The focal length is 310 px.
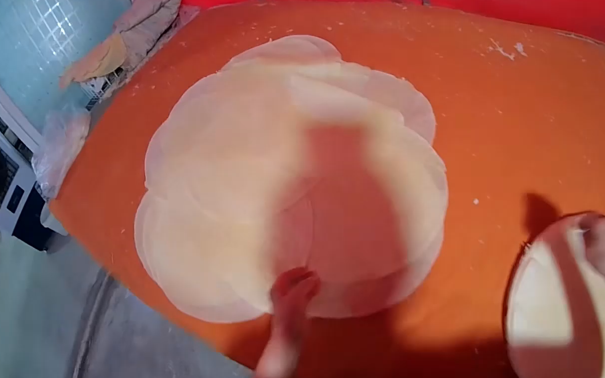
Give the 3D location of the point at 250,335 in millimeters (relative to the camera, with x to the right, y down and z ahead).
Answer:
(-102, 259, 498)

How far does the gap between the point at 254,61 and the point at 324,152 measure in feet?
1.537

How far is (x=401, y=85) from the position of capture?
71.0 centimetres

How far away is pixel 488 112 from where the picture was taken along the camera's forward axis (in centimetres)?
60.4

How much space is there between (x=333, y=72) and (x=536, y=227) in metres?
0.632

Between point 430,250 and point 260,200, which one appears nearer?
point 430,250

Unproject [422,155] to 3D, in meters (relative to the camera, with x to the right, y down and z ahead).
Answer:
(0.245, -0.069, 0.590)

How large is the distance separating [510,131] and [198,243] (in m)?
0.733

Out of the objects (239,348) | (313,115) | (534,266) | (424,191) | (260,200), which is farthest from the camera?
(313,115)

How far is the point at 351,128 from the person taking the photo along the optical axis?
0.677 meters

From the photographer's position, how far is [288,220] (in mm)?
604

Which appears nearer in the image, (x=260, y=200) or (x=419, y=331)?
(x=419, y=331)

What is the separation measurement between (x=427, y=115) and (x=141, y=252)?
755mm

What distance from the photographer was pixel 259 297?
1.739 ft

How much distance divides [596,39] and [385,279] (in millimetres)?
1296

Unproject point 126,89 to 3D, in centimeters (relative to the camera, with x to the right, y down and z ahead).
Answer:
(-85.7, -44.7, 122.0)

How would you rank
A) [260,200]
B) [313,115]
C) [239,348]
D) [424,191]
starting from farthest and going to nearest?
[313,115]
[260,200]
[424,191]
[239,348]

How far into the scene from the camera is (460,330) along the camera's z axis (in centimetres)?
40.9

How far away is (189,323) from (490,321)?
0.550 metres

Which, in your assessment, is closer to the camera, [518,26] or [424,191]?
[424,191]

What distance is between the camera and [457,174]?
0.551 meters

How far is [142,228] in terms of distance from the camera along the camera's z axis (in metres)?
0.692

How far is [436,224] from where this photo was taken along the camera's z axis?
51.8 centimetres
